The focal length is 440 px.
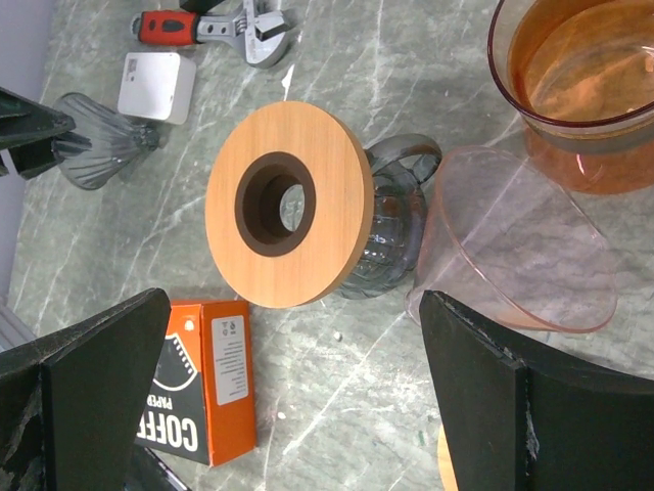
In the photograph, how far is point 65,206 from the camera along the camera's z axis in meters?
0.616

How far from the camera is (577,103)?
10.60 inches

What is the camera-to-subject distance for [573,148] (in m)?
0.197

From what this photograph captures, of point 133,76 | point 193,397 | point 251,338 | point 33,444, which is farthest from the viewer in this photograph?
point 133,76

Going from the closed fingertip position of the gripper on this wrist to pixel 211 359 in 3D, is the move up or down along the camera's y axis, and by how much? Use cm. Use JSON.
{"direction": "down", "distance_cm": 7.8}

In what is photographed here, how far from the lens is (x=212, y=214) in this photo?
0.948 ft

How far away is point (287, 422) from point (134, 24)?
0.480m

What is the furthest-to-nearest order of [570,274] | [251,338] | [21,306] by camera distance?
[21,306]
[251,338]
[570,274]

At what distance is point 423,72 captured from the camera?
32.4cm

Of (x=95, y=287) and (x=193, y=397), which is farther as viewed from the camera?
(x=95, y=287)

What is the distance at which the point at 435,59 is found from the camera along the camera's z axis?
1.046 ft

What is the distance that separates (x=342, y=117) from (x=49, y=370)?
1.035 feet

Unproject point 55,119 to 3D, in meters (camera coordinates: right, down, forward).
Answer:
(-0.260, -0.121, 0.411)

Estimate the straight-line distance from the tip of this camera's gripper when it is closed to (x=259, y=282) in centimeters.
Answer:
11.8

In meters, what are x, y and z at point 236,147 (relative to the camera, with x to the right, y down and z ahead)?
(-0.057, -0.062, 0.278)

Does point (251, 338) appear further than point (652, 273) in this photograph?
Yes

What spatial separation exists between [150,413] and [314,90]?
0.328m

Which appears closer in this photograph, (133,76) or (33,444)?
(33,444)

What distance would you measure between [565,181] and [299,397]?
26.0 centimetres

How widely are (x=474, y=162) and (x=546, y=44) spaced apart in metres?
0.098

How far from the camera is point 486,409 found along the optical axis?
96 mm

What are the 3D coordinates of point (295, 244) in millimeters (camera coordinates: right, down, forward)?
(-18, 0, 248)

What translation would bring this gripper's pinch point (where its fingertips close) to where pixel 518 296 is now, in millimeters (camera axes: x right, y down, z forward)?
(132, 14, 136)

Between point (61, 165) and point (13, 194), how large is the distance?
321 mm

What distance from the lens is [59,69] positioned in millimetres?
636

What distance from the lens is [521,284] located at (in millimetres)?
284

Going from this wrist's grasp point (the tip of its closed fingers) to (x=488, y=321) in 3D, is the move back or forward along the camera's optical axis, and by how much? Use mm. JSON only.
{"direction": "back", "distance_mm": 38}
